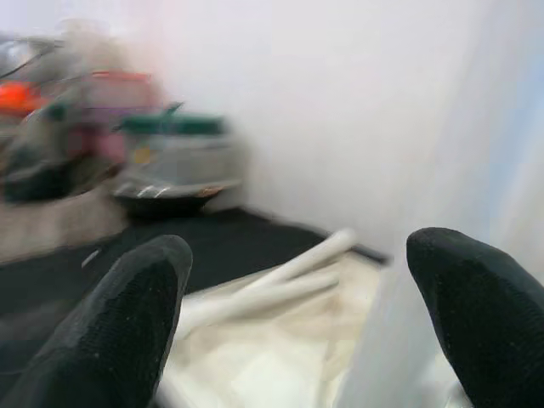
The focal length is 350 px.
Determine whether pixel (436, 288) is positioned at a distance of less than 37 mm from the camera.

No

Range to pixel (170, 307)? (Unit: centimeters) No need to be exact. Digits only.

8

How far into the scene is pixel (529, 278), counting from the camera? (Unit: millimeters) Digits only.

68

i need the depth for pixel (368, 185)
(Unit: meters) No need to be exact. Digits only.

0.88

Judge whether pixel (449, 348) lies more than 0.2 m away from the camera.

No

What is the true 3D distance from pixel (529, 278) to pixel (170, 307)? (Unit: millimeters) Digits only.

78

